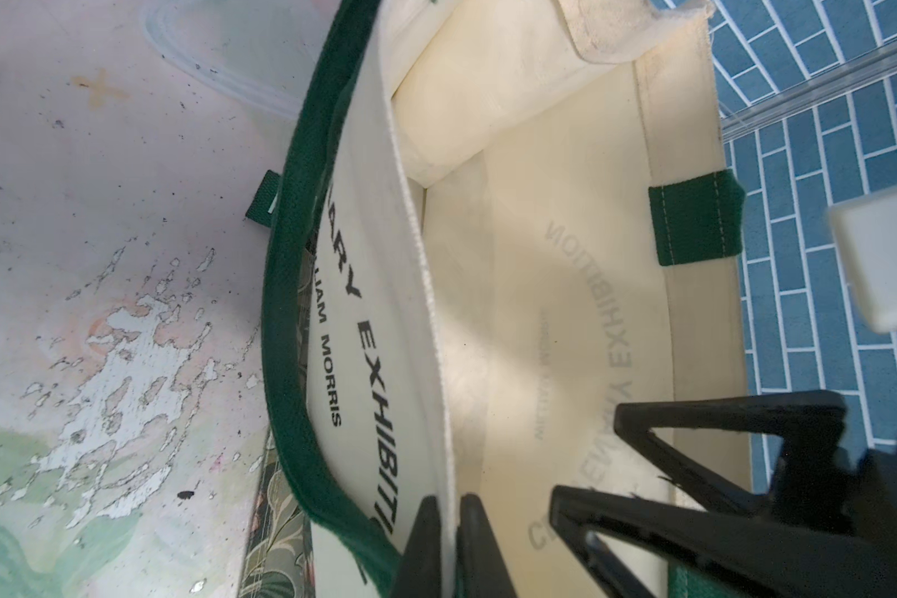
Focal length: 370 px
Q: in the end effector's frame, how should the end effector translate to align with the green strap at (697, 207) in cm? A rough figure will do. right 12, then up 3
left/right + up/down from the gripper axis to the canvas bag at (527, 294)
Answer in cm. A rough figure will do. right 5, then down 3
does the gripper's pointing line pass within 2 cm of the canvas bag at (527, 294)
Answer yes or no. no
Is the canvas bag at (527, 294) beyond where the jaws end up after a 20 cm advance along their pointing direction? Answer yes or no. no
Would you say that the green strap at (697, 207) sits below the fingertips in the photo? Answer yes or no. no
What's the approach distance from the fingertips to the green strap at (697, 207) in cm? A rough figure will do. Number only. 11
